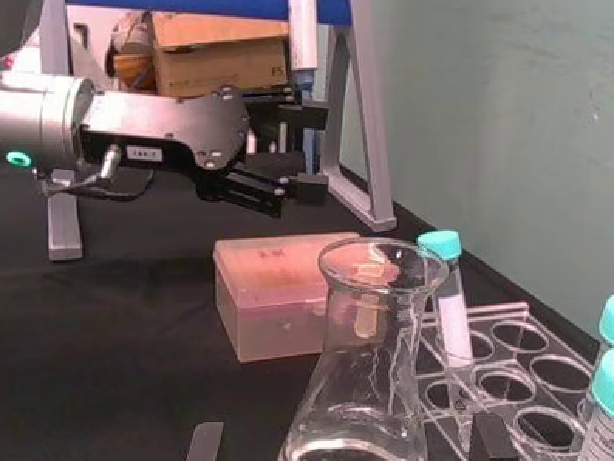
- nearest pick (the point at (143, 294), the point at (398, 191)): point at (143, 294)
- nearest pick (the point at (543, 187), the point at (405, 22)): point at (543, 187)
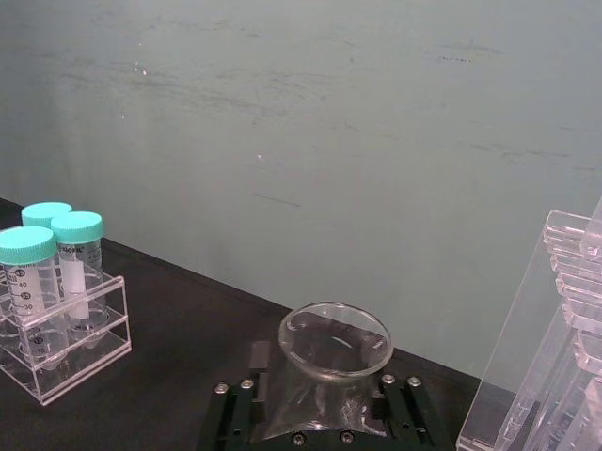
- nearest pick (the point at (598, 196), the point at (387, 209)): point at (598, 196)
- nearest pick (the point at (81, 171), the point at (492, 301)): point at (492, 301)
